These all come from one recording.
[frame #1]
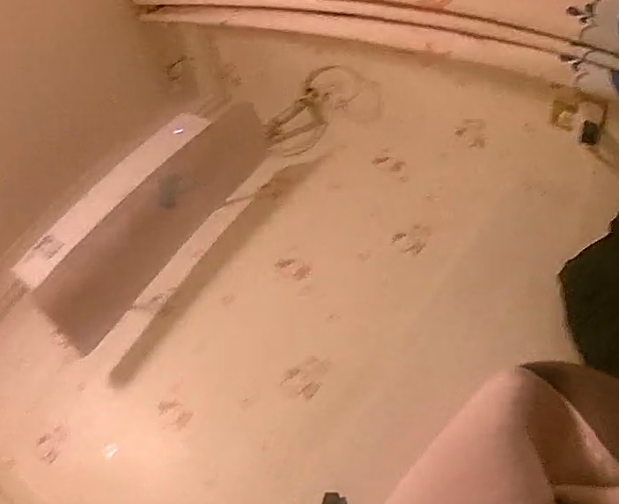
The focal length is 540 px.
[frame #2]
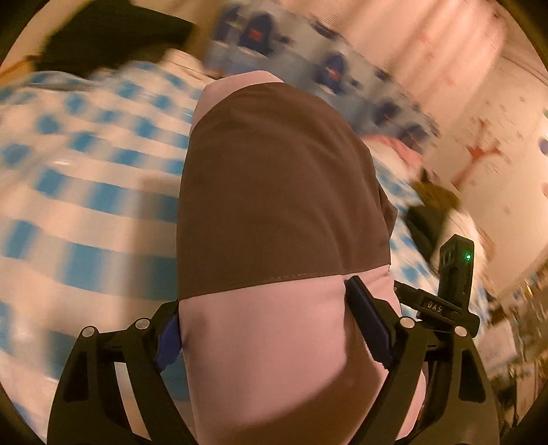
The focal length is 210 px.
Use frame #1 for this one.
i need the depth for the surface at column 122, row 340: Approximately 5 ft.
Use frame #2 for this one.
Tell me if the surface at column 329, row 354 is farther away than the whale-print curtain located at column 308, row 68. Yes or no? no
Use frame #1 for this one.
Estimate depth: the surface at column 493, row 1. Depth: 4 ft.
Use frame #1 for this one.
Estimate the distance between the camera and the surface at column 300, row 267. Looks like 5 ft.
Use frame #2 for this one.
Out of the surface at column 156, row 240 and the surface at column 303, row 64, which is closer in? The surface at column 156, row 240 is closer to the camera.
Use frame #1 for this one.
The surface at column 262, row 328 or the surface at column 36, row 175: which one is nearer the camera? Looks like the surface at column 262, row 328.
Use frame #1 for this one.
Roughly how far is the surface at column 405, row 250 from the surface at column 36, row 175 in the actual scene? I'd say 4 ft.
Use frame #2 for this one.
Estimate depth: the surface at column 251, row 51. It's roughly 2 ft from the lens.
